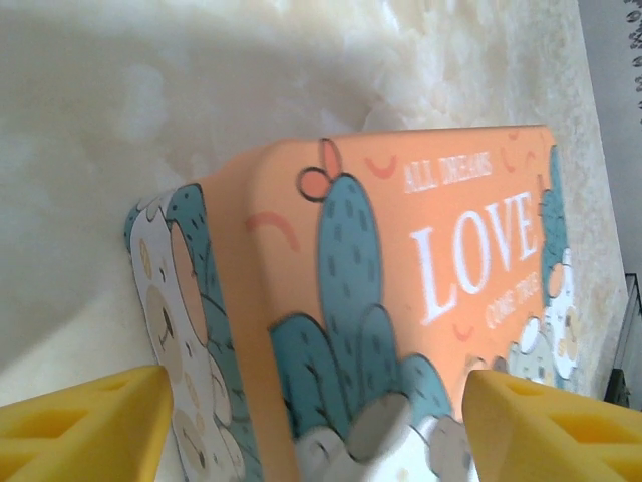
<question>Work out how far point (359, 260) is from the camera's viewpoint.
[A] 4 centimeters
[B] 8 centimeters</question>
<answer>B</answer>
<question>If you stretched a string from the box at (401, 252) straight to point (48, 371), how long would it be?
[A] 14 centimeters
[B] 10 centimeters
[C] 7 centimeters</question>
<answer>B</answer>
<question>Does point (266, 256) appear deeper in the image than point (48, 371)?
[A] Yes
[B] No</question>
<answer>B</answer>
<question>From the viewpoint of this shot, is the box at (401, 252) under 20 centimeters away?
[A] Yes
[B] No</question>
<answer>A</answer>
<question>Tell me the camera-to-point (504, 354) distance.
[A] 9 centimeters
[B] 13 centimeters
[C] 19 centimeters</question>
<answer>B</answer>
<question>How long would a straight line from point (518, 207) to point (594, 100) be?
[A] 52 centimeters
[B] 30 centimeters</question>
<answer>A</answer>
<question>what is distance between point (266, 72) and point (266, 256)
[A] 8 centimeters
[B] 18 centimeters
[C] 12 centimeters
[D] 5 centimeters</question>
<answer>C</answer>
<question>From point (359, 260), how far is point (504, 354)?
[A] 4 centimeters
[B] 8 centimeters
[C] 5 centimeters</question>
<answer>B</answer>
